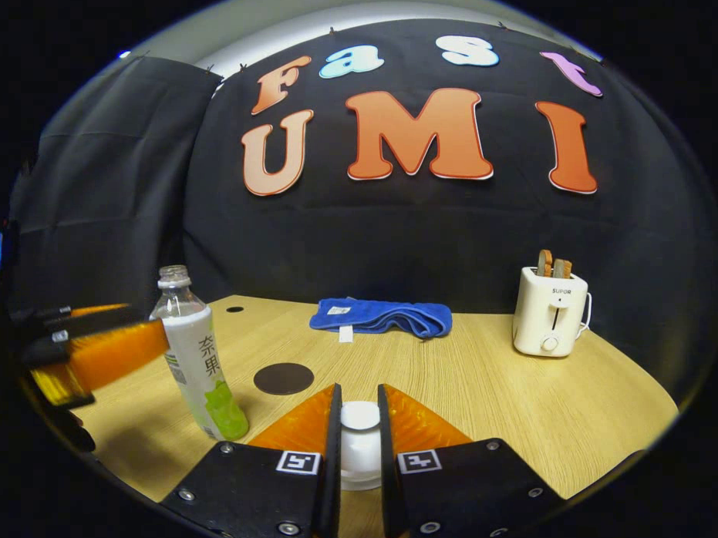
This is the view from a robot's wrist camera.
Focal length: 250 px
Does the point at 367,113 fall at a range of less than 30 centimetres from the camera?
No.
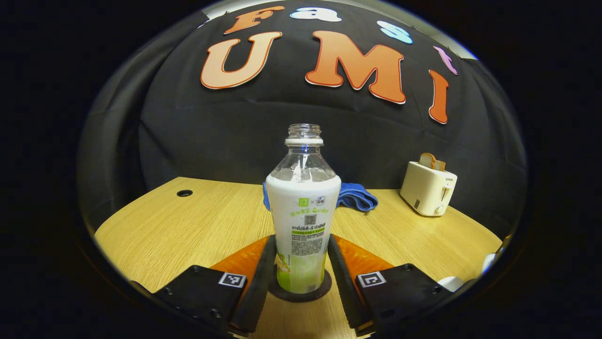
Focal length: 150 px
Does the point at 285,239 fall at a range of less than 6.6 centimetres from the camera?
No.
